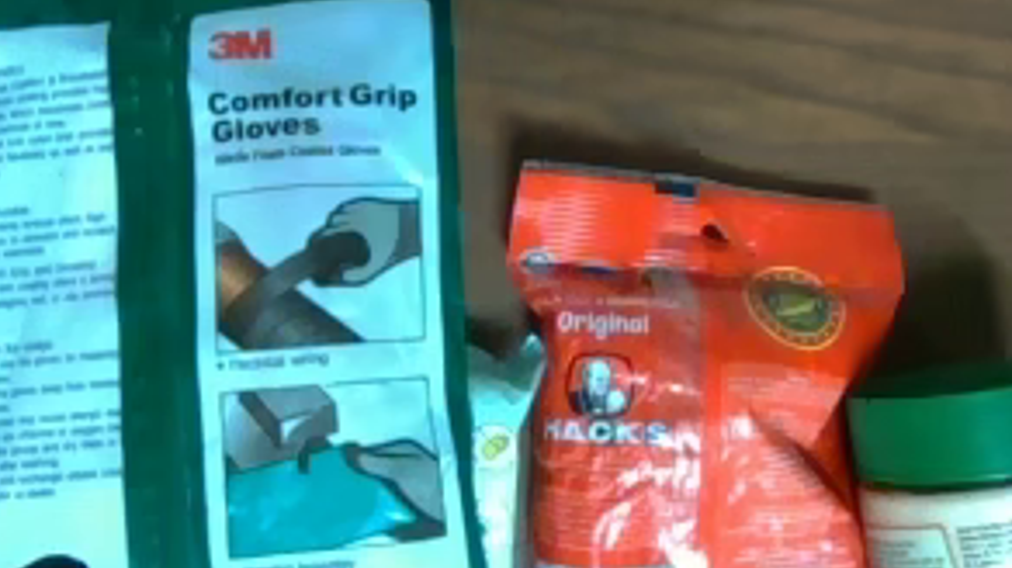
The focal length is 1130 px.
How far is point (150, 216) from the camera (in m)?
0.273
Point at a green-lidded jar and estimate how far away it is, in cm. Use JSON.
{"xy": [982, 434], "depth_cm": 28.3}
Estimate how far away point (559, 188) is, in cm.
30.3
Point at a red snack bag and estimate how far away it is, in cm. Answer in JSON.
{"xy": [712, 292], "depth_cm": 30.2}
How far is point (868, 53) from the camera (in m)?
0.351
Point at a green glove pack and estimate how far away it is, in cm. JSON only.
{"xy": [202, 427], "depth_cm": 26.5}
